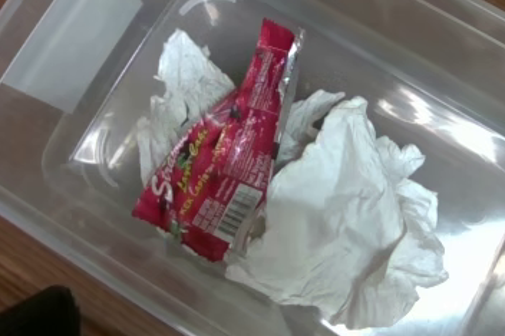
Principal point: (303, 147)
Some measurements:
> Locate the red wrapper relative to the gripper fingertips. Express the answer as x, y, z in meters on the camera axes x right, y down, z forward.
(-0.044, -0.034, 0.172)
